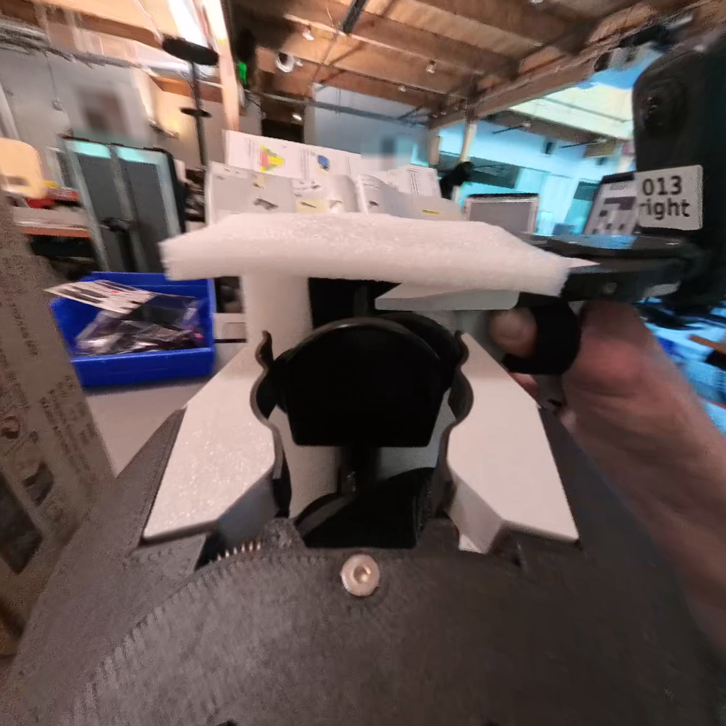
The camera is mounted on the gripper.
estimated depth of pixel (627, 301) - 13.6 cm
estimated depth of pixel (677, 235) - 16.1 cm
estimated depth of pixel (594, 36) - 405.4 cm
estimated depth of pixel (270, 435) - 7.9 cm
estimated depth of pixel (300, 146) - 60.8 cm
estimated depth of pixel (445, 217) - 65.6 cm
